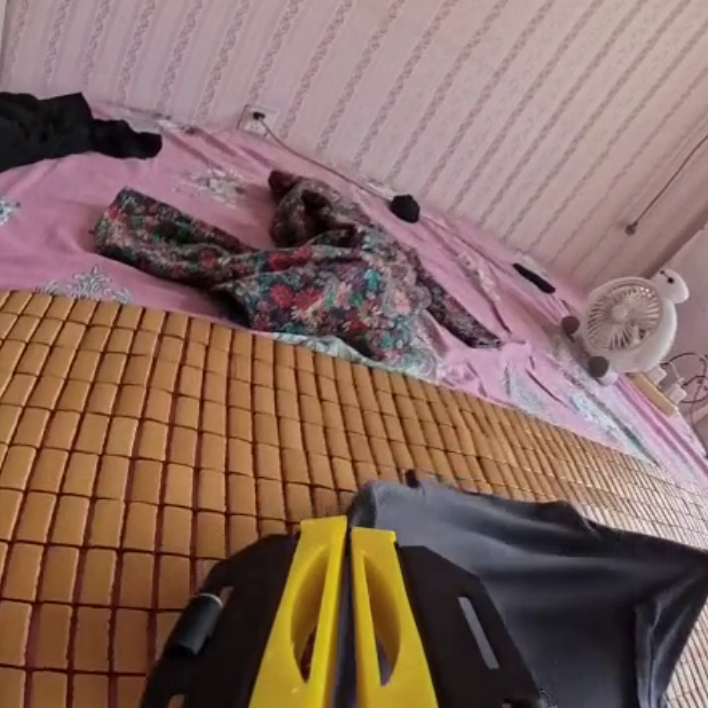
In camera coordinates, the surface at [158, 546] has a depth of 30 cm.
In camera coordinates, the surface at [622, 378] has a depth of 132 cm.
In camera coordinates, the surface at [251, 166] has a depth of 122 cm.
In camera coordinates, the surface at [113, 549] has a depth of 28 cm.
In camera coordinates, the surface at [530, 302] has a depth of 137 cm.
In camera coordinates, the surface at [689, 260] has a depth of 207 cm.
